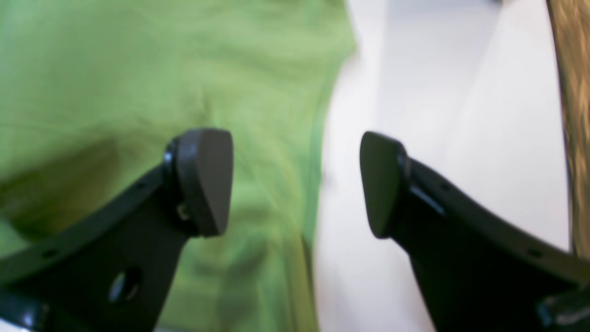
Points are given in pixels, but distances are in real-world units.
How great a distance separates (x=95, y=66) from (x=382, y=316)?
28.9 centimetres

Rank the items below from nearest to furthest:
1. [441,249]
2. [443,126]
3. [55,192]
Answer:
[441,249] → [55,192] → [443,126]

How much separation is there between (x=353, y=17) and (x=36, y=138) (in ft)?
0.891

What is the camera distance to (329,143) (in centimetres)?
21.4

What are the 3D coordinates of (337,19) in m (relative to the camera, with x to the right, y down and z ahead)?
(0.040, -0.139, 0.239)

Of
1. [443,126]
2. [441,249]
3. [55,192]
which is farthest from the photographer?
[443,126]

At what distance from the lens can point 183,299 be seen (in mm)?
166

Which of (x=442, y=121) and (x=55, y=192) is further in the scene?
(x=442, y=121)

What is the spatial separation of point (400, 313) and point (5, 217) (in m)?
0.282

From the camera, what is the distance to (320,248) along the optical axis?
0.197m

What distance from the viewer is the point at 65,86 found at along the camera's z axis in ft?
0.578

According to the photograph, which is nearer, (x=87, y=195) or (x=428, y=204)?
(x=428, y=204)

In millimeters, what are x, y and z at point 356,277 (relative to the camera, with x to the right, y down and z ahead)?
(49, 88, 201)

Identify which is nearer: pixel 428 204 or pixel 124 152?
pixel 428 204

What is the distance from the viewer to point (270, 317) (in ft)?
0.579

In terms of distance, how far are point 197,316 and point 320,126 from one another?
0.166 m

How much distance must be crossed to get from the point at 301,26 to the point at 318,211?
166mm

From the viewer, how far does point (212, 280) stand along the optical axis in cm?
17.3

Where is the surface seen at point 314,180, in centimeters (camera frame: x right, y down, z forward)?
(1.5, 1.1, 20.5)

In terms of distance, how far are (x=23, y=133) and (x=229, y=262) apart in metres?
0.162

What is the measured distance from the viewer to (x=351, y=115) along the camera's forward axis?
22.5cm

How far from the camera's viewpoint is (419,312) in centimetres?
20.9

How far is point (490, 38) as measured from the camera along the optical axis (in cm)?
28.8
